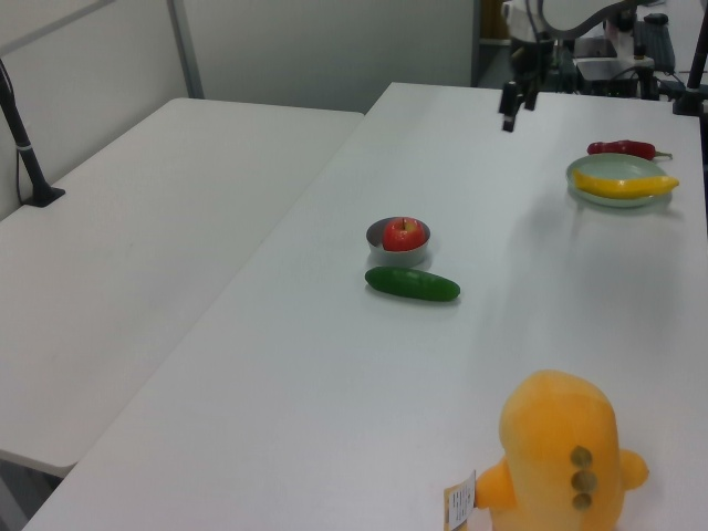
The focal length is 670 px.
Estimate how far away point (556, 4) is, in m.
0.974
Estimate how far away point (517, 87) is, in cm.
116.2
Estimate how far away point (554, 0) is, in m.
0.974
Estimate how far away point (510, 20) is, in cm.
114.0
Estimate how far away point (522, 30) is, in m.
1.121
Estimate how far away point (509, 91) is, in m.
1.172
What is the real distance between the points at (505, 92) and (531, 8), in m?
0.144
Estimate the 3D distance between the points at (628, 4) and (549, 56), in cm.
23.2
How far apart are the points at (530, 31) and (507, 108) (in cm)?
13.9
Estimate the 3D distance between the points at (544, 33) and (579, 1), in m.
0.157
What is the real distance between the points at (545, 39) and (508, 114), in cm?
14.0
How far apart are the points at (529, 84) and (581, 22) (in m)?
0.224
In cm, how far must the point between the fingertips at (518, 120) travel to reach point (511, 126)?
5.1
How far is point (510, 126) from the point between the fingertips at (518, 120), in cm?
5.6
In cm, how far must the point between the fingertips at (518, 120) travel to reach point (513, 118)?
5.8
